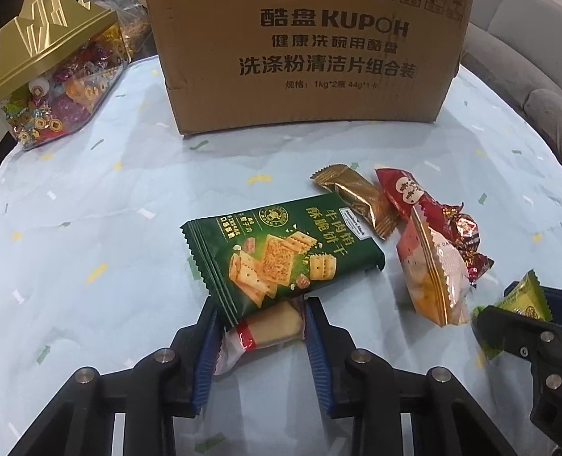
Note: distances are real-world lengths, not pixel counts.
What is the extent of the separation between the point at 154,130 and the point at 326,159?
14.7 cm

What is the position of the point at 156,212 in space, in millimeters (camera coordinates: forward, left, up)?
(160, 78, 10)

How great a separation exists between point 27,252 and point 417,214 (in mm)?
252

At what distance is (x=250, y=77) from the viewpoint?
0.548 feet

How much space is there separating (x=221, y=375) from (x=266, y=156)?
0.460ft

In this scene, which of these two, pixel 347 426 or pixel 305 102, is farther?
pixel 305 102

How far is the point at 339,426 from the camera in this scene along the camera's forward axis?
9.5 centimetres

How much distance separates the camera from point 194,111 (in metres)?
0.180

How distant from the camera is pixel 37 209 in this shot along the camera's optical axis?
163 millimetres

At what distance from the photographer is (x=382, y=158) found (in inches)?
7.42

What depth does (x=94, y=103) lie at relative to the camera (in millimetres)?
238

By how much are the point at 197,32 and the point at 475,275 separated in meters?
0.217

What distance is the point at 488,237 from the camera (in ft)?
0.494

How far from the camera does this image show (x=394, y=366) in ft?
0.360

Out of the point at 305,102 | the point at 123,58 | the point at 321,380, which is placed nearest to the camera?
the point at 321,380

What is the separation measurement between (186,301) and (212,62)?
0.483ft

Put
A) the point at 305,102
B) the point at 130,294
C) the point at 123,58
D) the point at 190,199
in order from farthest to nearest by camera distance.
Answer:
the point at 123,58
the point at 305,102
the point at 190,199
the point at 130,294

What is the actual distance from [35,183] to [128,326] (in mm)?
191

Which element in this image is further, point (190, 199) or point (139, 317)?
point (190, 199)

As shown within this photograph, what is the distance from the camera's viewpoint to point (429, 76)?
0.175 metres

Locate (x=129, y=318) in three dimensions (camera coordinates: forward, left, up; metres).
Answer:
(0.121, 0.078, -0.047)

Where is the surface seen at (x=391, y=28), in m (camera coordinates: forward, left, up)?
(0.142, -0.079, 0.137)
